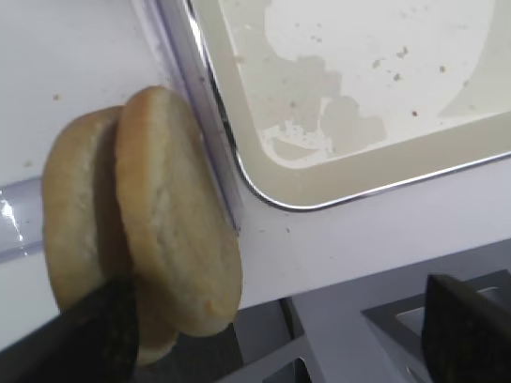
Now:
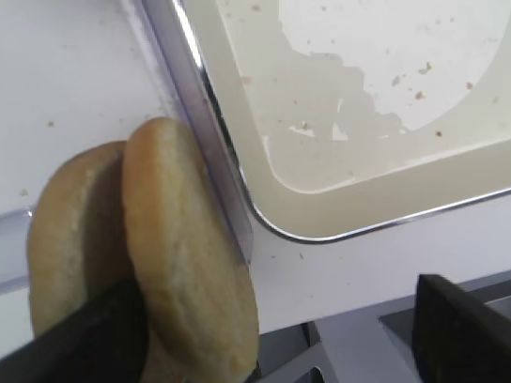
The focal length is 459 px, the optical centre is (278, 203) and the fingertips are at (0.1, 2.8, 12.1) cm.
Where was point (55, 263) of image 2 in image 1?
[68, 197]
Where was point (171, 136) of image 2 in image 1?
[163, 101]
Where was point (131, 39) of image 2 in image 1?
[133, 19]
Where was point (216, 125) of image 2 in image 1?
[212, 98]
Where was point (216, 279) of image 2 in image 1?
[199, 235]
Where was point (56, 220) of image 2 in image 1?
[70, 160]
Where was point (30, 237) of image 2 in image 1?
[45, 176]
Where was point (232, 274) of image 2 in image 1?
[217, 237]
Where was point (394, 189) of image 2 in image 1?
[374, 163]
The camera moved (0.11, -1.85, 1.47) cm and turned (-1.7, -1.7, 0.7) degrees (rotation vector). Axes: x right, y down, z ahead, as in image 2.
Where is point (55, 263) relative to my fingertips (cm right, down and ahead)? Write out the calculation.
Match in image 1: (68, 197)
Lens distortion: small
Corrected for the turn = (68, 197) rotated by (1.7, 1.7, -0.7) degrees = (84, 186)
Shift in y = 186 − 263 = -77 px
Pixels from centre = 186 − 203 = -17 px
Depth = (focal length × move down − pixels from centre × move ahead) / shift = (459 × (-1.85) − (-17) × 1.47) / (-77) = (-849.15 − (-24.99)) / (-77) = -824.16 / (-77) = 10.7 cm
Right of the camera = (x − centre x) × depth / focal length = (55 − 278) × 10.7 / 459 = -5.2 cm
Down from the camera = (y − centre y) × depth / focal length = (263 − 203) × 10.7 / 459 = 1.4 cm
Offset = (right, down, depth) − fingertips = (-5.2, 1.4, 10.7) − (0.1, 2.8, 12.1) = (-5.3, -1.4, -1.4) cm
Between the fingers? no
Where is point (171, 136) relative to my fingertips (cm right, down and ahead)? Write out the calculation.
Match in image 1: (163, 101)
Lens distortion: small
Corrected for the turn = (163, 101) rotated by (1.7, 1.7, -0.7) degrees = (175, 89)
Shift in y = 89 − 136 = -47 px
Pixels from centre = 89 − 203 = -114 px
Depth = (focal length × move down − pixels from centre × move ahead) / shift = (459 × (-1.85) − (-114) × 1.47) / (-47) = (-849.15 − (-167.58)) / (-47) = -681.57 / (-47) = 14.5 cm
Right of the camera = (x − centre x) × depth / focal length = (171 − 278) × 14.5 / 459 = -3.4 cm
Down from the camera = (y − centre y) × depth / focal length = (136 − 203) × 14.5 / 459 = -2.1 cm
Offset = (right, down, depth) − fingertips = (-3.4, -2.1, 14.5) − (0.1, 2.8, 12.1) = (-3.5, -4.9, 2.4) cm
Between the fingers? no
